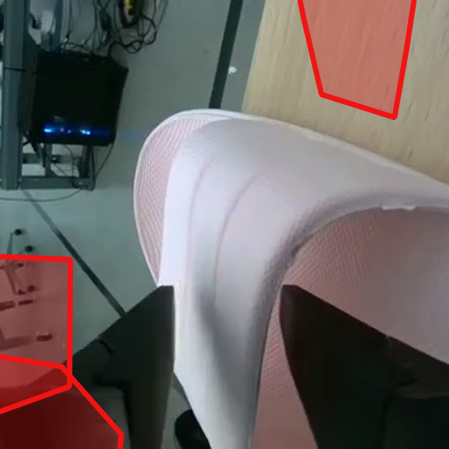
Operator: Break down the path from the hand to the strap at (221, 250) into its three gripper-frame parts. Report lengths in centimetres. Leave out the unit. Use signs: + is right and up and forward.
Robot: [-0.1, 1.2, 0.5]
